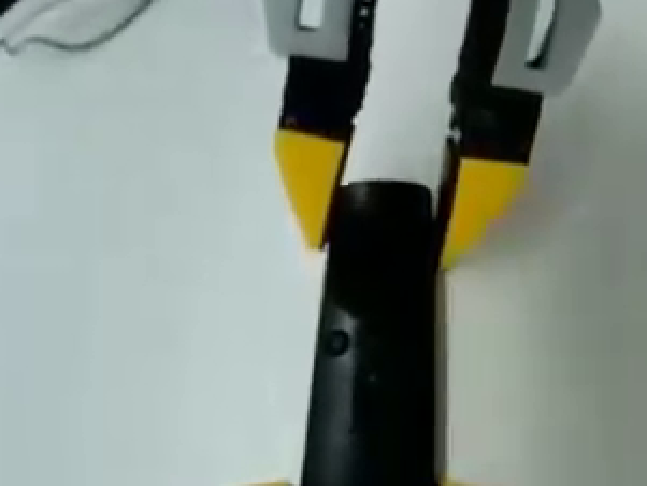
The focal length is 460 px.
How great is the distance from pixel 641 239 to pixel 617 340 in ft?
0.159

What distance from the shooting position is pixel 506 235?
0.170 meters

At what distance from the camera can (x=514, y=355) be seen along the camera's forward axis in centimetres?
14.2

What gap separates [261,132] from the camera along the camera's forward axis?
23.7 centimetres

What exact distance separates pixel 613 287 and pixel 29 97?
1.588ft

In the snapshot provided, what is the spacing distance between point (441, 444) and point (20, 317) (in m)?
0.215

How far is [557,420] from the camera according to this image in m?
0.126

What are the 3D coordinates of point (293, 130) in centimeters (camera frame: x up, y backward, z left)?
(3.2, -12.9, 0.9)

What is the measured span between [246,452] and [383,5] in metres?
0.296

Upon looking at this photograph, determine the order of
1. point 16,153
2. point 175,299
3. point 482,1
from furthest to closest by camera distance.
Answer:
point 16,153
point 175,299
point 482,1

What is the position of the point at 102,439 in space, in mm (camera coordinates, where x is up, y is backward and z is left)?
(-77, -156, 91)

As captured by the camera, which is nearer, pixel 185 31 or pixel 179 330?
pixel 179 330

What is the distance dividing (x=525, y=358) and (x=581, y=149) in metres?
0.109

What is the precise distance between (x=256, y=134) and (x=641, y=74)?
0.228 metres

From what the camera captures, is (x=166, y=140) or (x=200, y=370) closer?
(x=200, y=370)

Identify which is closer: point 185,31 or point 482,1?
point 482,1

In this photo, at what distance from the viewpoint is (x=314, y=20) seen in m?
0.112

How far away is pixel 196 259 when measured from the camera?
0.196 m

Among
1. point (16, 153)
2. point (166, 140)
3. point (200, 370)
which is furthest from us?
point (16, 153)

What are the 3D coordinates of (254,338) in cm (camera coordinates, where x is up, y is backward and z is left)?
(-3.6, -16.8, 2.6)

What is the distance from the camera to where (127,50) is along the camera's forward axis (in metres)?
0.352

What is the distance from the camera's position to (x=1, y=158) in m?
0.309

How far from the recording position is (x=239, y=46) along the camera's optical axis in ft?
0.987
